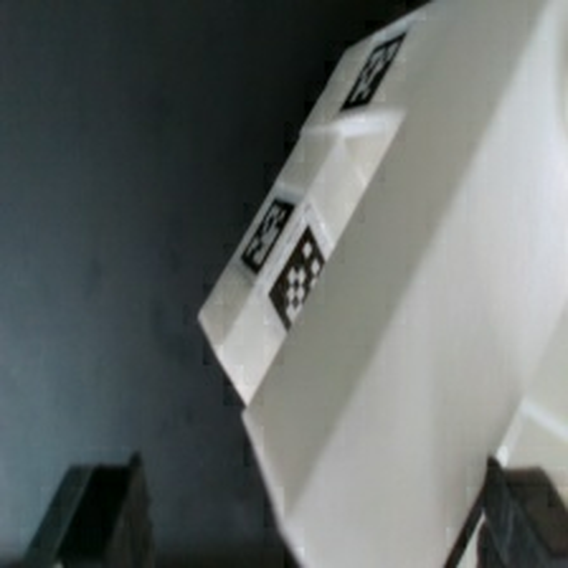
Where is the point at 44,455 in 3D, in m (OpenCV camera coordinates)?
(-0.127, 0.051, 0.209)

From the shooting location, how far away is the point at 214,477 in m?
0.22

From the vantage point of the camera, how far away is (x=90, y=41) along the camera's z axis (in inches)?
6.56

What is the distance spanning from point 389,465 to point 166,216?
0.13 meters

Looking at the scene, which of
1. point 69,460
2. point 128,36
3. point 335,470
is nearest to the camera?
point 335,470

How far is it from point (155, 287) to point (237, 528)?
9.3 cm

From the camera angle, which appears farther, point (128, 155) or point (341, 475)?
point (128, 155)

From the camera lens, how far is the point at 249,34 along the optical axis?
0.17 metres

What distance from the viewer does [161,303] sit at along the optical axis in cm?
19.5

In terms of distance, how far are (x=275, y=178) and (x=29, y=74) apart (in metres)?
0.11

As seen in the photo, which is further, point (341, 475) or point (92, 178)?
point (92, 178)

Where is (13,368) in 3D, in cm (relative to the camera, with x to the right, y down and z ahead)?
(-13.4, 2.5, 19.7)

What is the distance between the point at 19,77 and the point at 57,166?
0.02 m

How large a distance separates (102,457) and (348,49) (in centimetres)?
16.9

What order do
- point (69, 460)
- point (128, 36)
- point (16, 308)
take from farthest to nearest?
point (69, 460) → point (16, 308) → point (128, 36)

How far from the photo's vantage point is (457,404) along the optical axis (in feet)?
0.31

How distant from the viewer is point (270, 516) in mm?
230

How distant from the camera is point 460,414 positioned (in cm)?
9.5

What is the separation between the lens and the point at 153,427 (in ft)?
0.69

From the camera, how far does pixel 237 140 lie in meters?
0.18

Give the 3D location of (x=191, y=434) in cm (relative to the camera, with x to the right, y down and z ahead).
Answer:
(-5.1, 4.6, 21.3)

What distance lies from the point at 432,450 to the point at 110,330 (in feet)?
0.52

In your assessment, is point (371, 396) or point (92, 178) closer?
point (371, 396)
